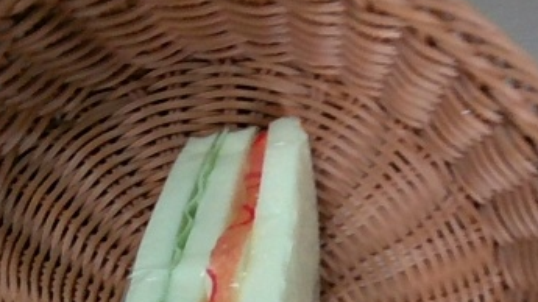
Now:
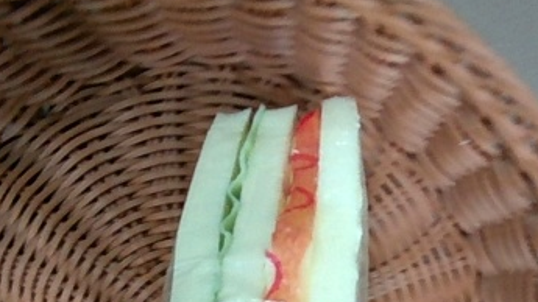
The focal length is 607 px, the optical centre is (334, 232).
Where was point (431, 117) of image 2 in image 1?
[430, 90]
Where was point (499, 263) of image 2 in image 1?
[514, 231]
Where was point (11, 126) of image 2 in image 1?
[27, 138]
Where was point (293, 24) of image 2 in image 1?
[285, 10]
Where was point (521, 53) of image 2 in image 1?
[521, 18]
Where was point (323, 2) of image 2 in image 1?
out of view
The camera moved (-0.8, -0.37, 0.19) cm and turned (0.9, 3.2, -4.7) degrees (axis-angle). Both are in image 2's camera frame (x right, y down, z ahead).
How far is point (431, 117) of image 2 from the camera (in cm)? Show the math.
Match in image 1: (430, 90)
Lens distortion: small
Without the rotation = (430, 90) rotated by (-0.9, -3.2, 4.7) degrees = (406, 108)
Parallax in x = 406 − 431 = -25 px
Pixels from centre = 406 − 334 = 72 px
Depth = (focal length × move right − pixels from centre × move ahead) ÷ parallax = (607 × (-0.8) − 72 × 0.19) ÷ (-25) = (-485.6 − 13.68) ÷ (-25) = -499.28 ÷ (-25) = 20.0 cm
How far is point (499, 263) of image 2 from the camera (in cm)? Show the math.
Match in image 1: (514, 231)
Lens distortion: small
Without the rotation = (514, 231) rotated by (-0.9, -3.2, 4.7) degrees = (477, 254)
Parallax in x = 477 − 499 = -22 px
Pixels from centre = 477 − 334 = 143 px
Depth = (focal length × move right − pixels from centre × move ahead) ÷ parallax = (607 × (-0.8) − 143 × 0.19) ÷ (-22) = (-485.6 − 27.17) ÷ (-22) = -512.77 ÷ (-22) = 23.3 cm
